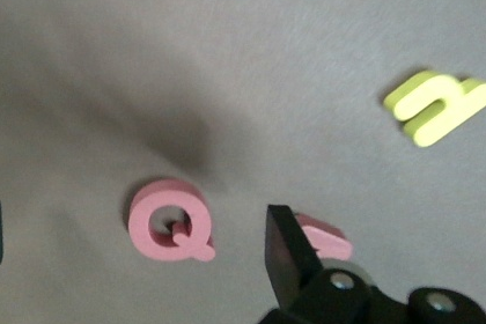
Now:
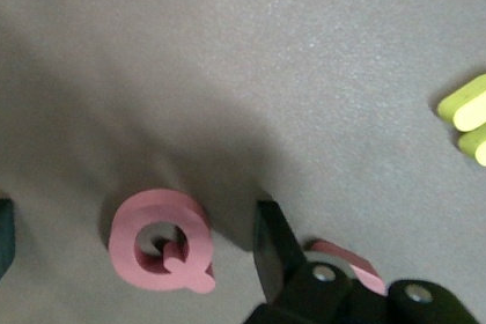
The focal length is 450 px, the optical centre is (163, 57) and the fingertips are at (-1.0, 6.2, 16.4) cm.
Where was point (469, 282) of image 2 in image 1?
[423, 243]
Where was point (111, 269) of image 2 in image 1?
[130, 244]
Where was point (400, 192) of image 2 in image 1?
[360, 172]
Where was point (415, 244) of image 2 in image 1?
[377, 213]
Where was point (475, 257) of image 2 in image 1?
[425, 221]
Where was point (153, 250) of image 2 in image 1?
[164, 229]
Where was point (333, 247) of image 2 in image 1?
[309, 219]
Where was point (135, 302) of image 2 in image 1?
[152, 271]
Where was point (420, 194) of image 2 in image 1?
[376, 173]
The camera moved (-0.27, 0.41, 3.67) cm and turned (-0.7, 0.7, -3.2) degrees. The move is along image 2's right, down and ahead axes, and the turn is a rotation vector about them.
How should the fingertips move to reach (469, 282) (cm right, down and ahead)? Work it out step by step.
Same point in image 1: (423, 243)
Lens distortion: small
Without the rotation = (423, 243) rotated by (0.7, -0.7, 3.2) degrees = (404, 249)
Shift in x = 404 - 469 = -65 px
Pixels from centre = 404 - 163 = 241 px
Depth = (focal length · move right - pixels from centre · move ahead) / shift = (450 · (-0.27) - 241 · 3.67) / (-65) = (-121.5 - 884.47) / (-65) = -1005.97 / (-65) = 15.5 cm
Right of the camera ≈ 10.7 cm
Down from the camera ≈ 7.9 cm
Offset = (right, down, depth) - fingertips = (10.7, 7.9, 15.5) - (-1.0, 6.2, 16.4) = (11.7, 1.7, -0.9) cm
Between the fingers? no
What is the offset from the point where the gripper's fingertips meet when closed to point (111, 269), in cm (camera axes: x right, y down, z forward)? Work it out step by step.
Same point in image 1: (130, 244)
Lens distortion: small
Without the rotation = (130, 244) rotated by (0.7, -0.7, 3.2) degrees = (114, 236)
Shift in y = 236 - 269 = -33 px
Pixels from centre = 236 - 57 = 179 px
Depth = (focal length · move down - pixels from centre · move ahead) / shift = (450 · 0.41 - 179 · 3.67) / (-33) = (184.5 - 656.93) / (-33) = -472.43 / (-33) = 14.3 cm
Right of the camera = (x - centre x) · depth / focal length = (111 - 163) · 14.3 / 450 = -1.7 cm
Down from the camera = (y - centre y) · depth / focal length = (269 - 57) · 14.3 / 450 = 6.7 cm
Offset = (right, down, depth) - fingertips = (-1.7, 6.7, 14.3) - (-1.0, 6.2, 16.4) = (-0.7, 0.5, -2.1) cm
Between the fingers? yes
